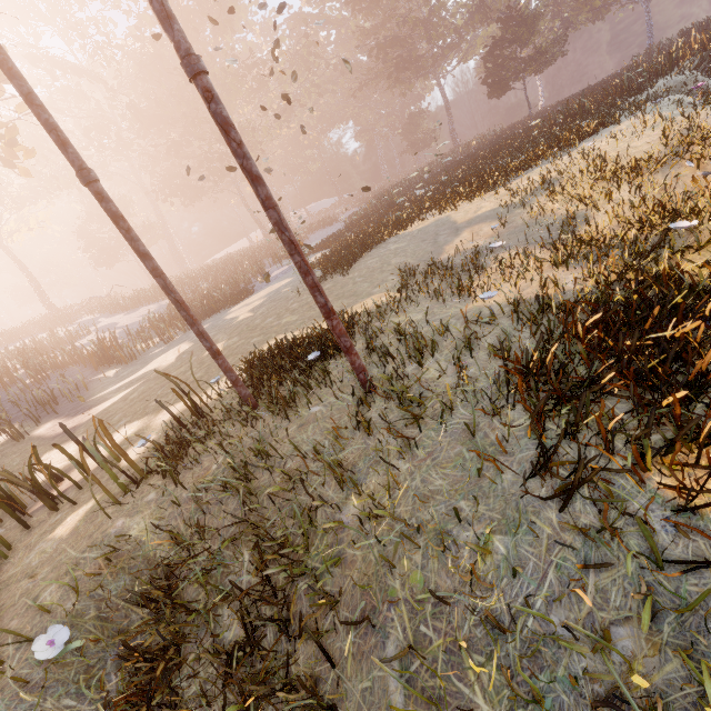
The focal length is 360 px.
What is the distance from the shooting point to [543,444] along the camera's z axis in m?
2.68

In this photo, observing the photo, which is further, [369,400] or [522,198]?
[522,198]

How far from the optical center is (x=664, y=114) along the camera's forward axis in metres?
9.77

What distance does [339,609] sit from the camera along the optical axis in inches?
115

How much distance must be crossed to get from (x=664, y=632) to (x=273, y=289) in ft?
56.0

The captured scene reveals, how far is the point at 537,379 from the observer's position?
3537 mm

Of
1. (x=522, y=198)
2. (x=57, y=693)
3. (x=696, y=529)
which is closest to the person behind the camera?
(x=696, y=529)

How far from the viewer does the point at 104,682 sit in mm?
3504

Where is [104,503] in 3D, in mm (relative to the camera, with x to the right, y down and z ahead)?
(-3865, 2288, 5484)

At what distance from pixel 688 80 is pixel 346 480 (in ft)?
73.6

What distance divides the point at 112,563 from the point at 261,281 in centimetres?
1122

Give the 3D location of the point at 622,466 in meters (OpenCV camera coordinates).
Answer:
(1.92, 0.80, 2.56)

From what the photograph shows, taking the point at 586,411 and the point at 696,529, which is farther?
the point at 586,411

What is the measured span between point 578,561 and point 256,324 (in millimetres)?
10969

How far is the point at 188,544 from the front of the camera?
3.90 metres

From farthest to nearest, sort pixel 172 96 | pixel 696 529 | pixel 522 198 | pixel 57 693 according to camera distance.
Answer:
1. pixel 172 96
2. pixel 522 198
3. pixel 57 693
4. pixel 696 529

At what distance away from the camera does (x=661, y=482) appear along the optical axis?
7.71 feet

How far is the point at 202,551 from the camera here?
148 inches

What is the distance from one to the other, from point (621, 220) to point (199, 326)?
7.58m

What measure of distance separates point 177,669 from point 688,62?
28.8 m

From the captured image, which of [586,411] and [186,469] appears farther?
[186,469]

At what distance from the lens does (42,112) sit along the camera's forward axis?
4.00 meters

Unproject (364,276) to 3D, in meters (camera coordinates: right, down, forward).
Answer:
(0.30, -2.51, 11.23)
